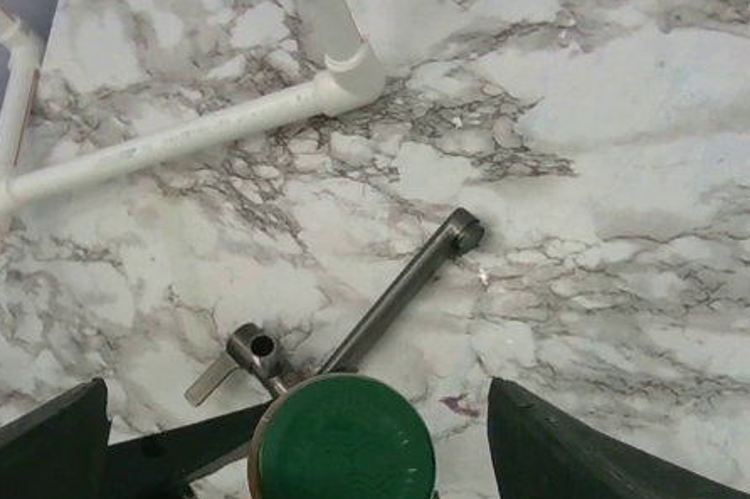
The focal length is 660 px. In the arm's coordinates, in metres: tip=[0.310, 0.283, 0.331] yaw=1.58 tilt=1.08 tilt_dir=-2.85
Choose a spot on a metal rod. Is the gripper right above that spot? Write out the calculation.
Metal rod: at (459, 232)
Where the gripper would land: (358, 399)
Offset right in the picture ≈ -0.043 m (measured in the arm's xy plane; from this camera angle, the point appears right of the landing spot)
Offset up in the picture ≈ 0.110 m
Picture right, in the arm's axes = (cos(yaw), sin(yaw)) = (cos(1.58), sin(1.58)) = (-0.009, 1.000)
Picture up, in the arm's axes = (-sin(yaw), cos(yaw)) = (-1.000, -0.009)
Move = offset right · picture right + offset up · picture up = -0.043 · (-0.009, 1.000) + 0.110 · (-1.000, -0.009) = (-0.110, -0.044) m
New position = tip + move = (0.310, 0.283) + (-0.110, -0.044) = (0.200, 0.239) m
Length of the move = √((-0.110)² + (-0.044)²) = 0.118 m
Lined up (within 0.02 m)? 0.118 ≥ 0.02, so no
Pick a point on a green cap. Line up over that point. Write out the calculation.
Green cap: at (343, 457)
Where the gripper would land: (358, 399)
Offset right in the picture ≈ -0.004 m
Offset up in the picture ≈ -0.015 m
Picture right, in the arm's axes = (cos(yaw), sin(yaw)) = (cos(1.58), sin(1.58)) = (-0.009, 1.000)
Picture up, in the arm's axes = (-sin(yaw), cos(yaw)) = (-1.000, -0.009)
Move = offset right · picture right + offset up · picture up = -0.004 · (-0.009, 1.000) + (-0.015) · (-1.000, -0.009) = (0.015, -0.004) m
New position = tip + move = (0.310, 0.283) + (0.015, -0.004) = (0.325, 0.279) m
Length of the move = √(0.015² + (-0.004)²) = 0.016 m
Lined up before the move (within 0.02 m)? 0.016 < 0.02, so yes
